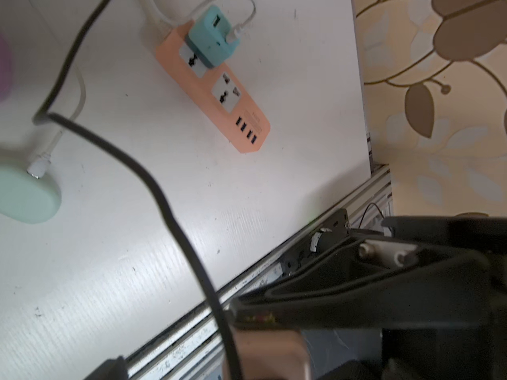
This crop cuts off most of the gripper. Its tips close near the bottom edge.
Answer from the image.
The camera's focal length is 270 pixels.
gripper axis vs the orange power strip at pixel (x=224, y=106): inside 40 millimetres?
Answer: No.
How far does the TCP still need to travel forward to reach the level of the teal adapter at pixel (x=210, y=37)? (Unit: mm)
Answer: The teal adapter at pixel (x=210, y=37) is 254 millimetres ahead.
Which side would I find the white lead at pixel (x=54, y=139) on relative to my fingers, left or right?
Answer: For the white lead at pixel (x=54, y=139), it's left.
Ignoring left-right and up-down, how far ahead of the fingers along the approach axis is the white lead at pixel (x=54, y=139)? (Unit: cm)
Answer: 19.6 centimetres from the fingertips.
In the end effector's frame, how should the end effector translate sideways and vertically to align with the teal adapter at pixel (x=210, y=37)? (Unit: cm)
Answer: To line the gripper up with the teal adapter at pixel (x=210, y=37) in its own frame, it should move 4.4 centimetres left and 12.0 centimetres up.
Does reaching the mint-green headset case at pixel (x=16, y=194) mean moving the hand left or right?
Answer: Left, judging by the image.
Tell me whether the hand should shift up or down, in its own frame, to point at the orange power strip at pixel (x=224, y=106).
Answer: To aim directly at the orange power strip at pixel (x=224, y=106), the end effector must shift, in its own frame, up.
